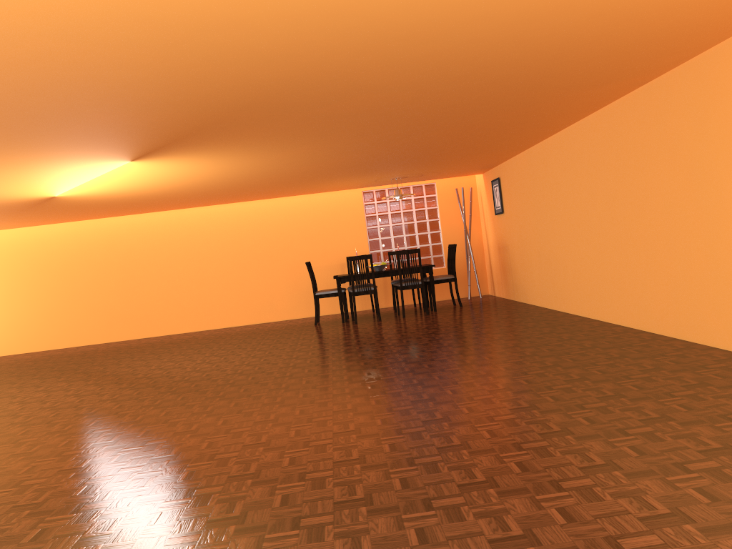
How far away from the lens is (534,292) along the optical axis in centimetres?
716

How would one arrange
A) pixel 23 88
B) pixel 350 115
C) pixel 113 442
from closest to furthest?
pixel 23 88
pixel 113 442
pixel 350 115

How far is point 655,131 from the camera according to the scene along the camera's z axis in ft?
13.7

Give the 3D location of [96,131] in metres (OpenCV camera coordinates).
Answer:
(-1.58, -0.84, 3.72)

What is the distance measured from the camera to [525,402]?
3.10m

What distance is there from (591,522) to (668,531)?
0.19 m

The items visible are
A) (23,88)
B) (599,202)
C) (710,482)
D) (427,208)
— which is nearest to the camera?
(710,482)

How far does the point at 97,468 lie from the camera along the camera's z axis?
2.86 metres

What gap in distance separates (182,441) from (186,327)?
6.13m

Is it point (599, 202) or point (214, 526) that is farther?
point (599, 202)

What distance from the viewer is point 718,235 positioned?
3.66 m

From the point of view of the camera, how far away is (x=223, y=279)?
9.06 m

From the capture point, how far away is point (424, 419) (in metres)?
3.02

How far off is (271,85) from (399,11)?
0.99 metres

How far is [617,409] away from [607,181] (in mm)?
2690

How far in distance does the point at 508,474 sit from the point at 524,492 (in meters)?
0.17

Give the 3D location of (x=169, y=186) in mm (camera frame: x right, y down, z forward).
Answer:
(-1969, -876, 6339)

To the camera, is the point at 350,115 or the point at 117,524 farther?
the point at 350,115

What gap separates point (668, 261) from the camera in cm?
423

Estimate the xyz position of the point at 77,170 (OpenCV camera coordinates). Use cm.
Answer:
(-221, -80, 486)

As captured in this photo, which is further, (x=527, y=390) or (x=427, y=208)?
(x=427, y=208)

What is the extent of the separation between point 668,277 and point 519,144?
2.50 meters

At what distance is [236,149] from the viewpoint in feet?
15.7
